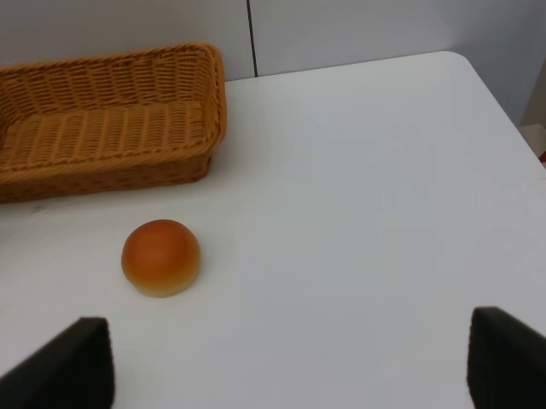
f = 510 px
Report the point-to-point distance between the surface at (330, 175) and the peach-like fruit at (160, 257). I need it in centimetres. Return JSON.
{"value_cm": 20.1}
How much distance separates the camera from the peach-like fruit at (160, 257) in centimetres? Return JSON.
{"value_cm": 42.2}
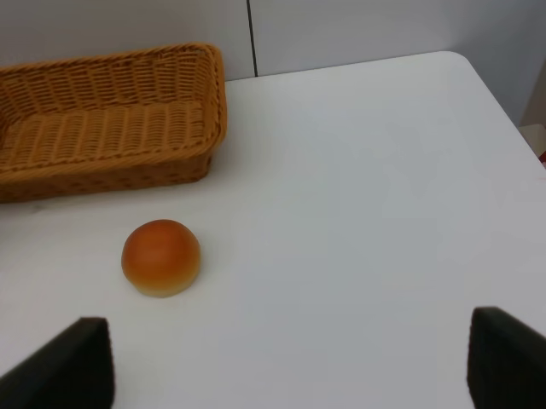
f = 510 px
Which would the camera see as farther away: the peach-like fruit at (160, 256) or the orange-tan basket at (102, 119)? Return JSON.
{"value": "orange-tan basket"}
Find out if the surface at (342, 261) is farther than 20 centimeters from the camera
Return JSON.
{"value": true}
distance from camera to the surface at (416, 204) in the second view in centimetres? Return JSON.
{"value_cm": 49.5}
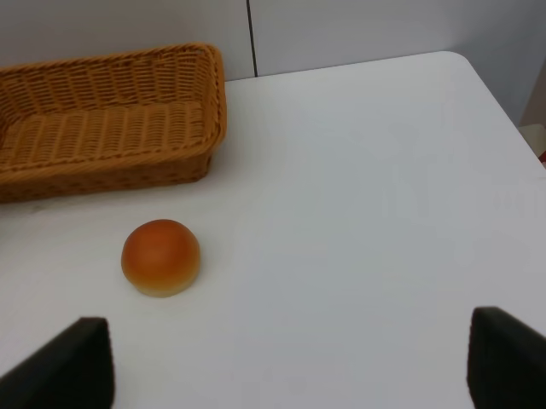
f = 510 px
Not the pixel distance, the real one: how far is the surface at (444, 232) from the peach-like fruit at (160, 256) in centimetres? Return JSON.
{"value_cm": 25.3}
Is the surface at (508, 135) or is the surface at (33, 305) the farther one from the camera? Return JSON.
{"value": "surface at (508, 135)"}
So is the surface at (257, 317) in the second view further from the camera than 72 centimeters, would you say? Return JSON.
{"value": false}
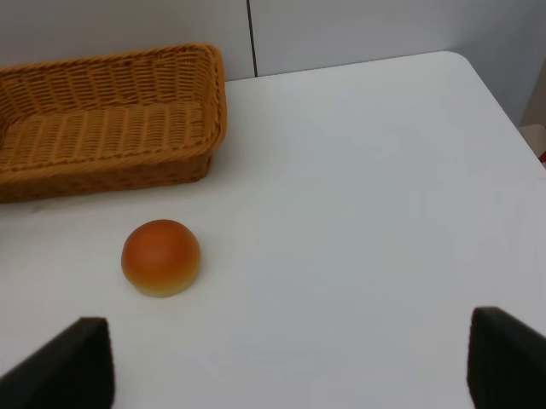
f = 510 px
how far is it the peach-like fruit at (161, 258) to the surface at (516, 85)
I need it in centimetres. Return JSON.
{"value_cm": 56.5}
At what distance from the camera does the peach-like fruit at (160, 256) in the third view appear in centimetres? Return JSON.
{"value_cm": 42.2}
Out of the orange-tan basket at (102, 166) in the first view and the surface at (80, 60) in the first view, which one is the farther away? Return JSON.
{"value": "surface at (80, 60) in the first view"}
